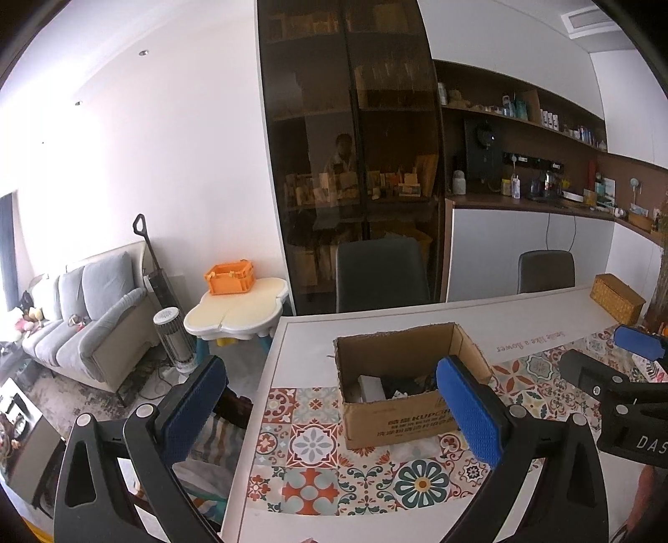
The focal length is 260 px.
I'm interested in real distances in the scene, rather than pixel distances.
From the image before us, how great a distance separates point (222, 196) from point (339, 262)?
1.003m

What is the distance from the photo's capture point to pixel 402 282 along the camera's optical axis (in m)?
1.047

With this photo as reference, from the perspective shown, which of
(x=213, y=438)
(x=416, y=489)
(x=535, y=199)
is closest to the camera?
(x=416, y=489)

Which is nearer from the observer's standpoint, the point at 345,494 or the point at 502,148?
the point at 345,494

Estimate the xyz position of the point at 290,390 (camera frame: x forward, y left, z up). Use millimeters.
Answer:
(529, 91, -234)

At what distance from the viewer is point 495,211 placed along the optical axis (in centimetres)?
103.4

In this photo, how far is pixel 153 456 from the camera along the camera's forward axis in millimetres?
48

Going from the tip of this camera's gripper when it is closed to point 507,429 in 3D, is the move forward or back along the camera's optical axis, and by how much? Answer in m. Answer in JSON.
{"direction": "back", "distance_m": 0.072}

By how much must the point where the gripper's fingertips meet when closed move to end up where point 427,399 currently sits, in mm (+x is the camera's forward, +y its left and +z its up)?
(185, -134, -127)

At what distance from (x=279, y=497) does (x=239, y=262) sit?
1.499 meters

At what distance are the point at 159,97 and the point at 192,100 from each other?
1.058ft

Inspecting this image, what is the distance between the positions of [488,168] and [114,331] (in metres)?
2.590

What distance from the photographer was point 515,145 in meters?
1.198

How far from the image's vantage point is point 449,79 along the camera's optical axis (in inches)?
40.82

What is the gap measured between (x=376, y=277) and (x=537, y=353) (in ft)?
2.257

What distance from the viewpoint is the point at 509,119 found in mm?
1049

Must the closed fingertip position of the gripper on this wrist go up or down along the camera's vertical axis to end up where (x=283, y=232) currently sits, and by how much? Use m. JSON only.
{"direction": "up", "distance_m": 0.296}

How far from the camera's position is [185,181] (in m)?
1.444

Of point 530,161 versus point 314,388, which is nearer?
point 314,388

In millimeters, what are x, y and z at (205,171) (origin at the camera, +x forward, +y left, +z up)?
(1420, 825, 741)

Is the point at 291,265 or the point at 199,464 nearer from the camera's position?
the point at 199,464

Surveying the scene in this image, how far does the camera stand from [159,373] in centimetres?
153.8

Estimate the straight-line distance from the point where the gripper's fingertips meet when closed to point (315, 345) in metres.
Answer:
0.550

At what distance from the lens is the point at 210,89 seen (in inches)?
46.10

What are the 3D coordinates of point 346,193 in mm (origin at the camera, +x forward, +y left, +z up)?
(1214, -73, 449)

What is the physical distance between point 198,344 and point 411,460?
4.350ft

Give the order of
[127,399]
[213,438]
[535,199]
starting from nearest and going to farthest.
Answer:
1. [213,438]
2. [535,199]
3. [127,399]
